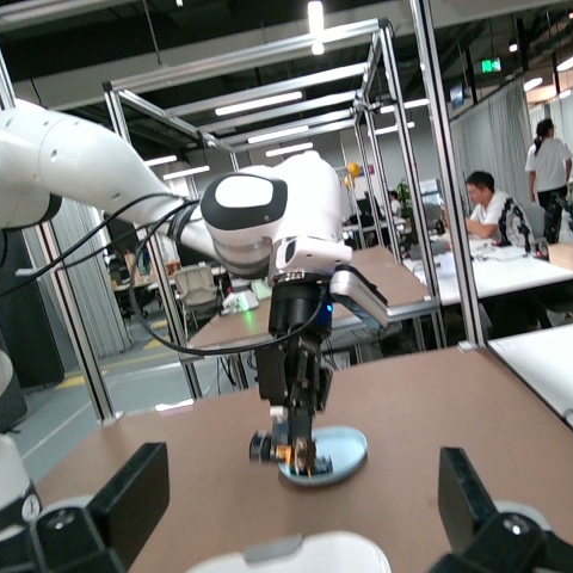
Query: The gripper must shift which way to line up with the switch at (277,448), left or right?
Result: left
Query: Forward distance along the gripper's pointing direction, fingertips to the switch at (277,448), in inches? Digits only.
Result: 14.5
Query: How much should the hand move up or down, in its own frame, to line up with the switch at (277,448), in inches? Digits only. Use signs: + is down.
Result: 6.8
